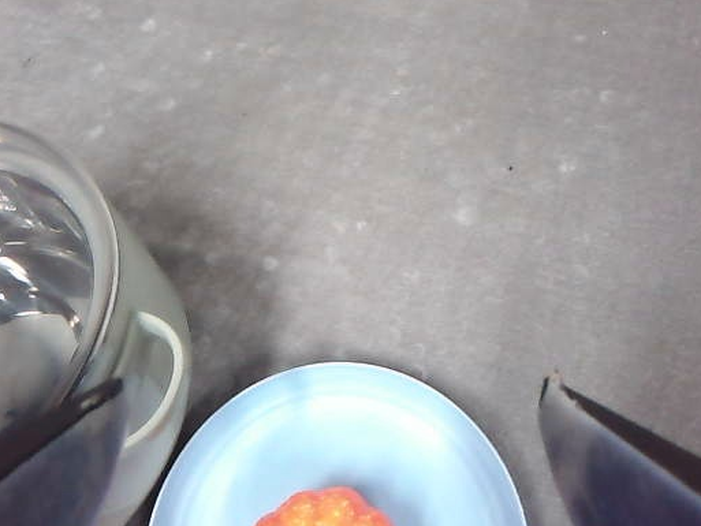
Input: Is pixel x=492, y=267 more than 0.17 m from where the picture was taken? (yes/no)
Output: yes
